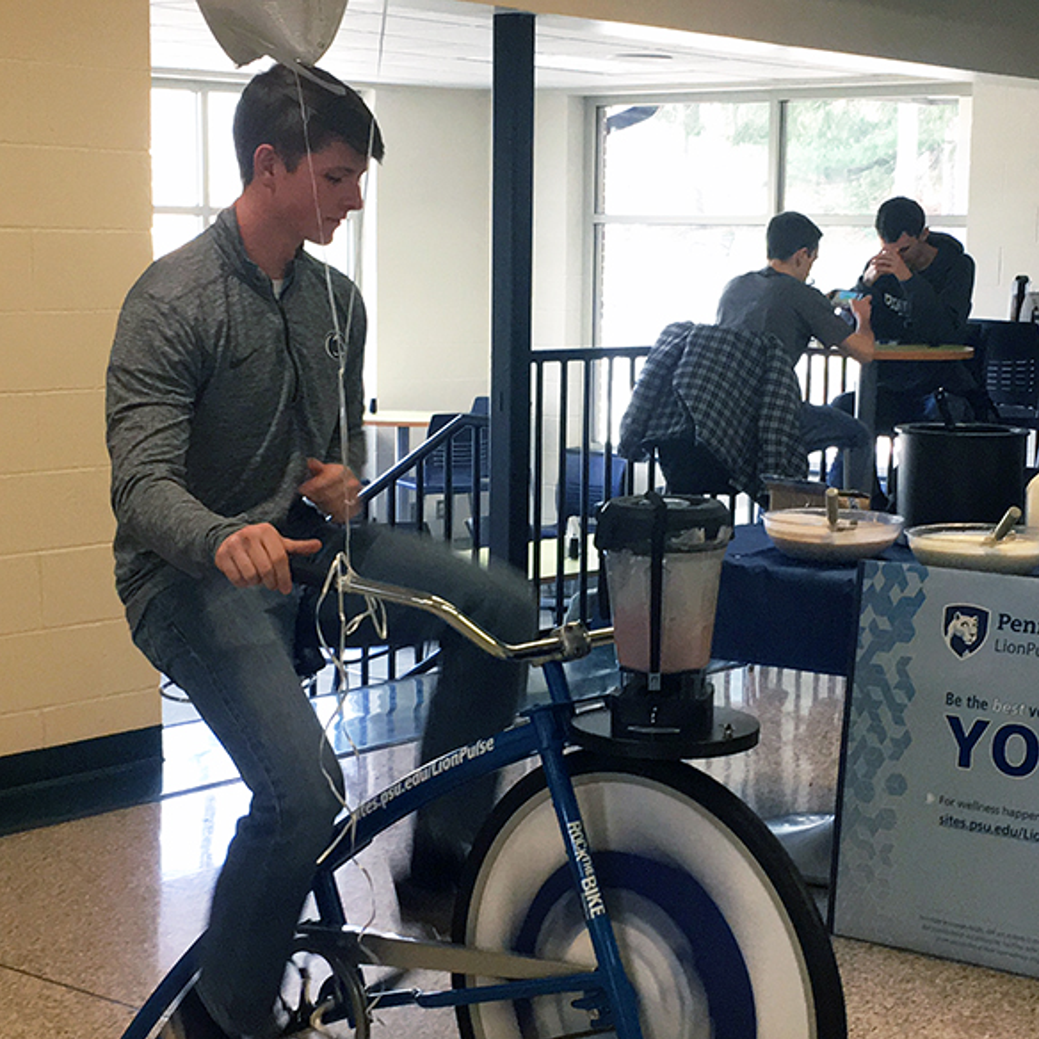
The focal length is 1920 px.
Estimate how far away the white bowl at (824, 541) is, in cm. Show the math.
Edge pixels: (763, 523), (900, 532)
Real size ≈ 26.9 cm
Apparent size = √((900 - 763)² + (532 - 523)²) = 137 px
Depth = focal length × real size / apparent size = 1920 × 26.9 / 137 = 377.0 cm
